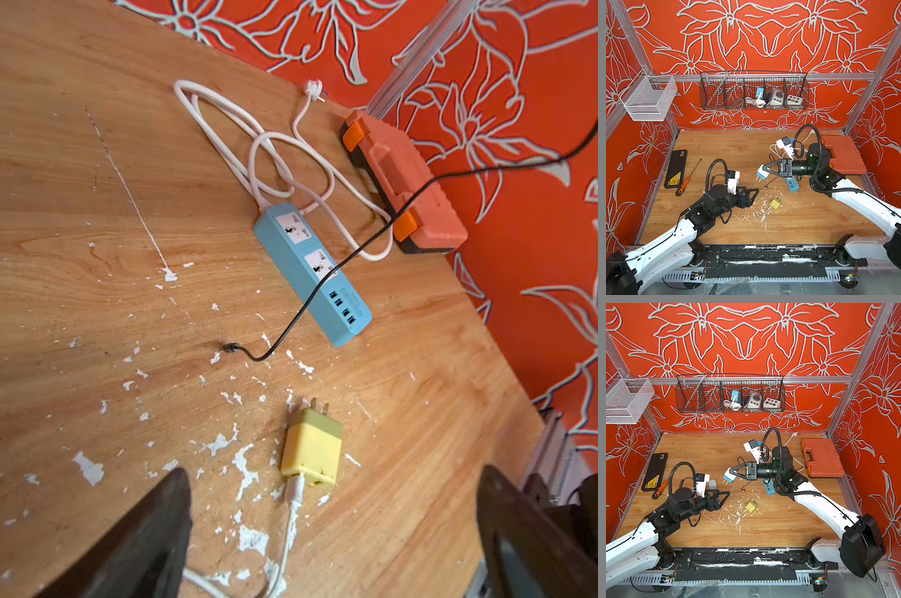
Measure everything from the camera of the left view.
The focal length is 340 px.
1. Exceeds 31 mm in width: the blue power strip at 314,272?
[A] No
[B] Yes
B
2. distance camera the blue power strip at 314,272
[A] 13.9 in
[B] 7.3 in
A
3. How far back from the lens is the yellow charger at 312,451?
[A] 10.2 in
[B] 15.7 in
A
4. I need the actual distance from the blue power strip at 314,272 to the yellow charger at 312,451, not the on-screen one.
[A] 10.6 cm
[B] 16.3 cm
B
